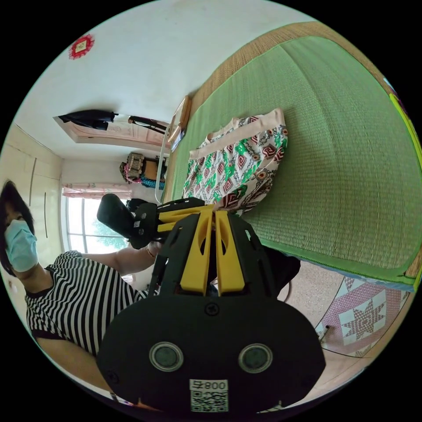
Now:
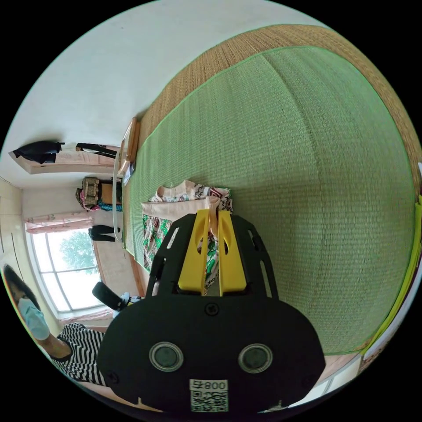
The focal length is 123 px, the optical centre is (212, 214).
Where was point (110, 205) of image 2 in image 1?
[152, 181]
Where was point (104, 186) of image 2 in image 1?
[148, 163]
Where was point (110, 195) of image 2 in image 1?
[154, 172]
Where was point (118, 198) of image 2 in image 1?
[162, 175]
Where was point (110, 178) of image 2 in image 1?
[156, 156]
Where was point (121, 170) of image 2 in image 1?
[170, 138]
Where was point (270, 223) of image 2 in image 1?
[290, 121]
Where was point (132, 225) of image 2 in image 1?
[174, 182]
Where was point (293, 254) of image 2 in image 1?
[309, 133]
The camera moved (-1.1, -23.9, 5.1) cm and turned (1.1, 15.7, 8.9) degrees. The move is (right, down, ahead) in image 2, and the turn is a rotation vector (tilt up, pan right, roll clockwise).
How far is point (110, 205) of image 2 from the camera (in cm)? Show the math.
Same point in image 1: (152, 181)
Lens distortion: too large to triangulate
Depth by eye ≈ 191.4 cm
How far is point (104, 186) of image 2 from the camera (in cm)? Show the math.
Same point in image 1: (148, 163)
Lens distortion: too large to triangulate
Depth by eye ≈ 174.9 cm
